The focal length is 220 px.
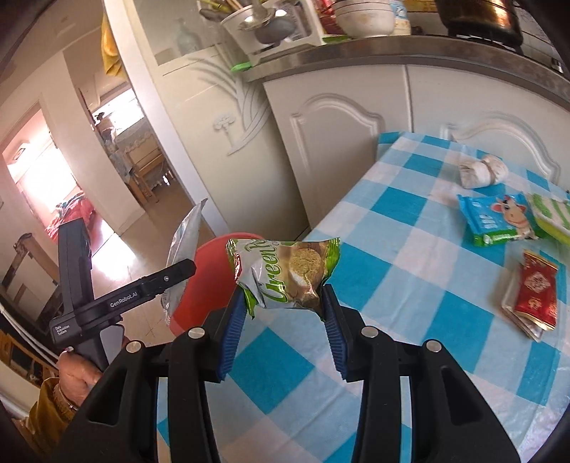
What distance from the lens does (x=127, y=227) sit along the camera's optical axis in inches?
79.02

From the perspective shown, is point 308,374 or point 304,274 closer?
point 304,274

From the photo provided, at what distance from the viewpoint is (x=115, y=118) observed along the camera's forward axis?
204.8 cm

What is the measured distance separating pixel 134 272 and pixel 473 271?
6.005ft

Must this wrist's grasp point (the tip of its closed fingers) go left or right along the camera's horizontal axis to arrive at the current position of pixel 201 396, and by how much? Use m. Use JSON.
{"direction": "left", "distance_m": 0.026}

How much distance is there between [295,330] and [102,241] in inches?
120.04

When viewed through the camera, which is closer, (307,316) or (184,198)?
(307,316)

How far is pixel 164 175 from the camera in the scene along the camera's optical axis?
2.355m

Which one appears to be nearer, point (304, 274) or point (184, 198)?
point (304, 274)

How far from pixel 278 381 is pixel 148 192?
259.0 cm

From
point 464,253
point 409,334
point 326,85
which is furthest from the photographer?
point 326,85

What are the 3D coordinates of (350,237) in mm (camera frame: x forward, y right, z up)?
(224, 67, -2)

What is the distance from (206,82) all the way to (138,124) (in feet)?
5.968

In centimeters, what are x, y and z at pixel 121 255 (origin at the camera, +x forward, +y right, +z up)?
(163.5, -155.4, -18.6)

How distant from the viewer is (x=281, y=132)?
623 mm

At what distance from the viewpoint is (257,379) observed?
148mm

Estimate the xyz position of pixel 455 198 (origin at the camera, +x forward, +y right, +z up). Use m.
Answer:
(0.213, 0.213, 0.046)

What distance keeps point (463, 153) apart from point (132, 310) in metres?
1.632

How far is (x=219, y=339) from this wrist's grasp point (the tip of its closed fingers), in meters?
0.062

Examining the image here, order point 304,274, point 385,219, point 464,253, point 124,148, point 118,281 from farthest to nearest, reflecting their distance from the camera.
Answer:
point 124,148
point 118,281
point 385,219
point 464,253
point 304,274

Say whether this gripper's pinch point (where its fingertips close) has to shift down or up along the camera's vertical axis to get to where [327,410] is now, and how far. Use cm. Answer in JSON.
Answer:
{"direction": "down", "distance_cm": 8.8}

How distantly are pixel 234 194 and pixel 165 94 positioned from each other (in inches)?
15.51

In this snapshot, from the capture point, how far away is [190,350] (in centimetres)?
6.4

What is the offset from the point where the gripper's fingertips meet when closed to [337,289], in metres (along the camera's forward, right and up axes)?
(0.058, 0.044, -0.011)

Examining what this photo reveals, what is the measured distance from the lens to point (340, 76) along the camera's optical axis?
1.218 ft

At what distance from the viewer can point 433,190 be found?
23.3 centimetres

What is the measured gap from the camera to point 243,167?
69.1 centimetres
